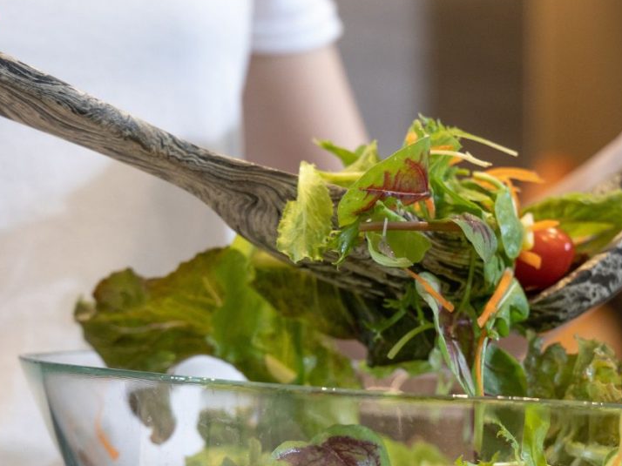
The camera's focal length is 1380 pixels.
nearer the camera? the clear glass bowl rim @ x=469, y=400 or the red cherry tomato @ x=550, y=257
The clear glass bowl rim

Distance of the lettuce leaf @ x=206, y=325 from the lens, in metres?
Approx. 0.554 metres

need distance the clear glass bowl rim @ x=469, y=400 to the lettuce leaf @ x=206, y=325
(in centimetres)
Approx. 17.9 centimetres

